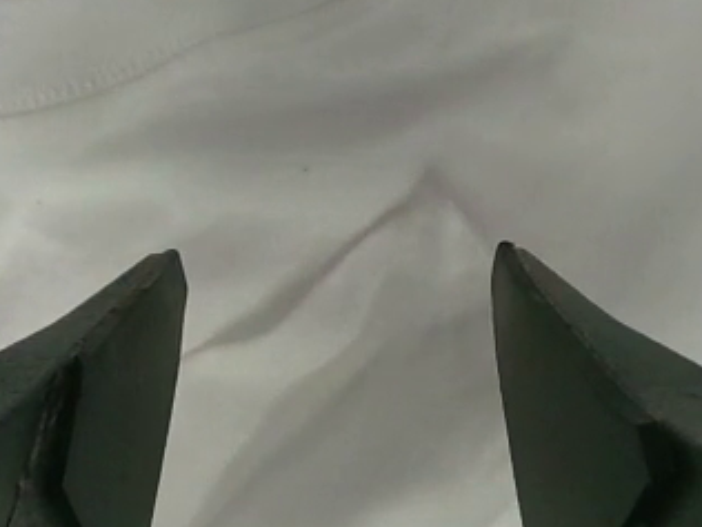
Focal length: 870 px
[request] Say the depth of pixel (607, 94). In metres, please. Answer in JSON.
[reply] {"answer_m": 0.201}
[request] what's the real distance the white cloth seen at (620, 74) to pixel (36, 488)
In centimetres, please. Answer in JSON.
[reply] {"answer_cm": 16.3}
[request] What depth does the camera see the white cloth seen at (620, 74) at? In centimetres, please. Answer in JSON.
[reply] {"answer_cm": 20.0}
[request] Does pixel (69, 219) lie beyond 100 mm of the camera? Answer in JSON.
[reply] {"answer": true}
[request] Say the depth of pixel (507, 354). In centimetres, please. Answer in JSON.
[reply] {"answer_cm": 13.9}
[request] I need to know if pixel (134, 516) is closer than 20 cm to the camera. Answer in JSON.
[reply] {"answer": true}
